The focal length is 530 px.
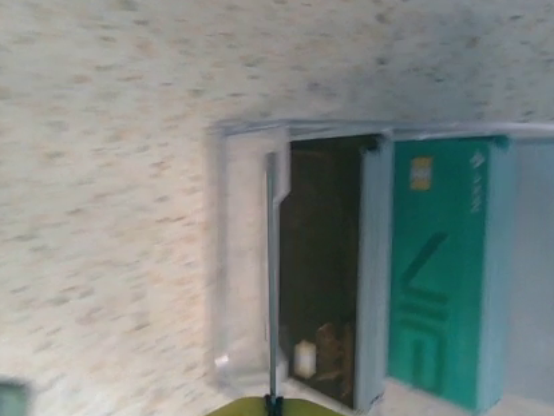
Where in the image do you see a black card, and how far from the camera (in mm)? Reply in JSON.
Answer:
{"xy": [321, 253], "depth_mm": 178}

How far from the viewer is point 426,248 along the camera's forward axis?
0.573 ft

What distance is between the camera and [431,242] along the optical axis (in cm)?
17.3

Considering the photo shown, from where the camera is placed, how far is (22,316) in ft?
0.632

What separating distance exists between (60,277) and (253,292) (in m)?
0.075

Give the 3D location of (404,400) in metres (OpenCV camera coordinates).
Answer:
(0.058, 0.087, 0.233)

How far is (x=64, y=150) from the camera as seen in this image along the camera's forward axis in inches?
7.61

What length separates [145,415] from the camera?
206 mm

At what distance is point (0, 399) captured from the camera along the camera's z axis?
189 millimetres

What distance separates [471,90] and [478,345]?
4.72 inches

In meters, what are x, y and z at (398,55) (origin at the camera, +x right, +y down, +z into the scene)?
(0.051, -0.064, 0.223)

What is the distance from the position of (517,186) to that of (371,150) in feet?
0.151

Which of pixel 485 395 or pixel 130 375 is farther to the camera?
pixel 130 375

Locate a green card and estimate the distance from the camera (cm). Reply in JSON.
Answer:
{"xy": [442, 269], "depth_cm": 17.0}

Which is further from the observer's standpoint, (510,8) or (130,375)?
(510,8)

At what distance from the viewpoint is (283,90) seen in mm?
212

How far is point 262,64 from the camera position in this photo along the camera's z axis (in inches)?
8.24

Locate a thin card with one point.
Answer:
(270, 282)

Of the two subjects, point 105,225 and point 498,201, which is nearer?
point 498,201

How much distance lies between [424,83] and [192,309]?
0.136m
